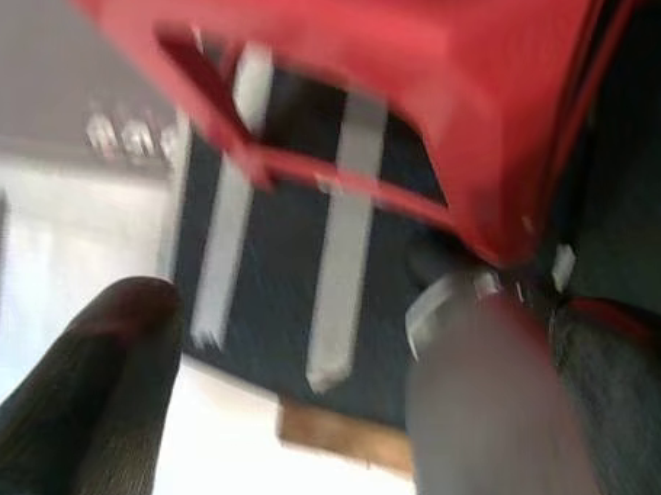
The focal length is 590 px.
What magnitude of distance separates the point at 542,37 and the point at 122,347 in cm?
19.4

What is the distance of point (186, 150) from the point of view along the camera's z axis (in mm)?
662

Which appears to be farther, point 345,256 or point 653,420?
point 345,256

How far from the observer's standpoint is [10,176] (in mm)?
806

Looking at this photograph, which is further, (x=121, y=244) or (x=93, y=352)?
(x=121, y=244)

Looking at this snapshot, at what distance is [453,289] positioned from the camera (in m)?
0.336

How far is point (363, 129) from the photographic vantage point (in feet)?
1.879

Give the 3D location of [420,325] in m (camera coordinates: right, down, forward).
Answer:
(0.054, 0.047, 0.357)

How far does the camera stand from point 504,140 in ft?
0.836

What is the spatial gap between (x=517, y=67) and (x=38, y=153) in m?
0.740

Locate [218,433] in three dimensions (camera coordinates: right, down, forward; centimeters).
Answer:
(-13.8, 22.9, 72.4)

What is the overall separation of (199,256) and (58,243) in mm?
252

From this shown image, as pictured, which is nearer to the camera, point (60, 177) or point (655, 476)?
point (655, 476)

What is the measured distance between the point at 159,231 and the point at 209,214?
0.124 meters

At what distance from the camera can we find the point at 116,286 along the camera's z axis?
3.86 inches

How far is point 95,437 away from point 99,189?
771 millimetres

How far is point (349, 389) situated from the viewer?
645mm

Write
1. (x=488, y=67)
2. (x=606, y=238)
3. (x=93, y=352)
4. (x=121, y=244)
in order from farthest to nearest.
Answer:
(x=121, y=244) → (x=606, y=238) → (x=488, y=67) → (x=93, y=352)

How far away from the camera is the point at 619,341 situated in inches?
3.18

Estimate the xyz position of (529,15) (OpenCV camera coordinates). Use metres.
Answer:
(0.069, -0.081, 0.206)

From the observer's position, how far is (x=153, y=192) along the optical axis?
2.473 feet

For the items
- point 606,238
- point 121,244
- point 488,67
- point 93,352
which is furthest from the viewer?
point 121,244

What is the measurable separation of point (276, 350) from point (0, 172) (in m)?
0.479
